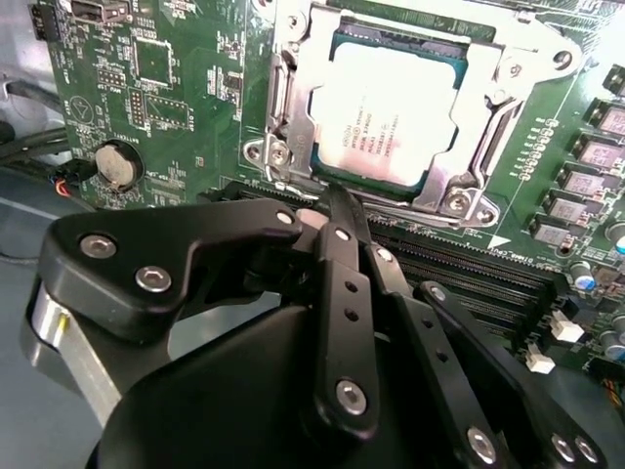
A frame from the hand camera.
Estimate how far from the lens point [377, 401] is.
Around 6.7 cm

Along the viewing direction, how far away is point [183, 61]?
Around 14.9 cm

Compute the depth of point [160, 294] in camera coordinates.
Around 7.1 cm

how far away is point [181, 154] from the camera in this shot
Around 17.2 cm

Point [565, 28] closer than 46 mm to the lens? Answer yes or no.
No

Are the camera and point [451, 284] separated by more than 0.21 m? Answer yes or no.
No

